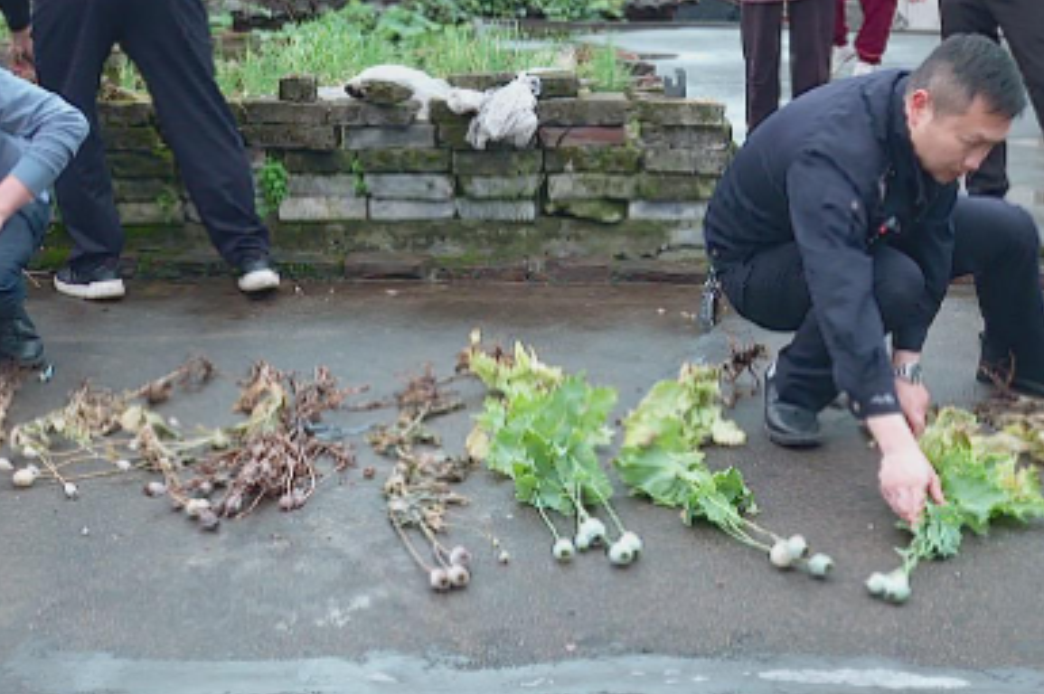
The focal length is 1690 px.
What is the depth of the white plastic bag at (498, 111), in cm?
652.3
